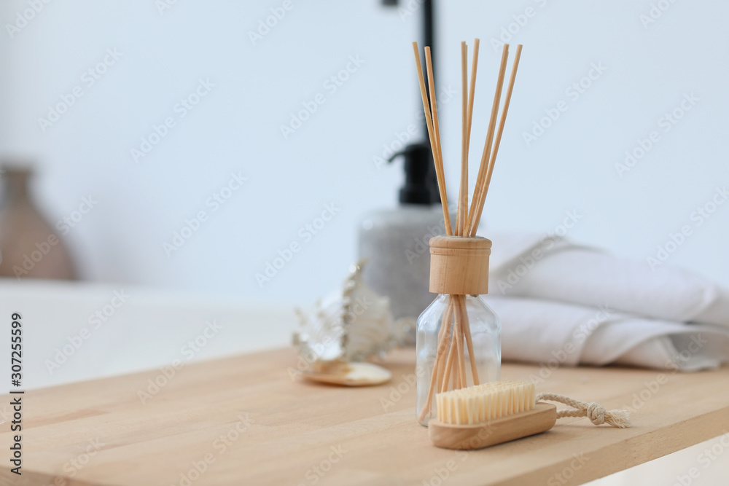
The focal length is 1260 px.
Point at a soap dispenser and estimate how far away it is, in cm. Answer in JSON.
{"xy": [404, 238], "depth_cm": 121.4}
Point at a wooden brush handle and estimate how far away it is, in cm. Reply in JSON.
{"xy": [493, 429], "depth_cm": 80.2}
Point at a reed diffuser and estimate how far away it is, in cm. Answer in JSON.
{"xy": [459, 254], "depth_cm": 84.0}
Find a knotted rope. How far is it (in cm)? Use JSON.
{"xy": [588, 411], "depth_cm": 86.5}
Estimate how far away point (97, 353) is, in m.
1.641
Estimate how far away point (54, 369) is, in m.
1.612
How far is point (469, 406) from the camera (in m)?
0.796
